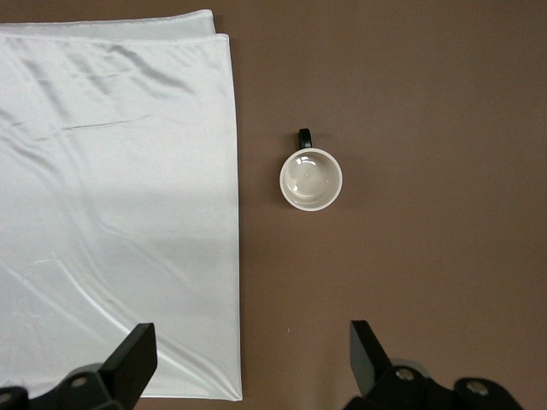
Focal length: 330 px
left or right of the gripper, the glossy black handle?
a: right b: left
a
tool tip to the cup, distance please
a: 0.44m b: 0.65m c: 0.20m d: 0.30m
a
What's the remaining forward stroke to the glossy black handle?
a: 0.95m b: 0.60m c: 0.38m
c
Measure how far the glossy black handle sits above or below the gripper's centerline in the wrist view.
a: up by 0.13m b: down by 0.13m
a
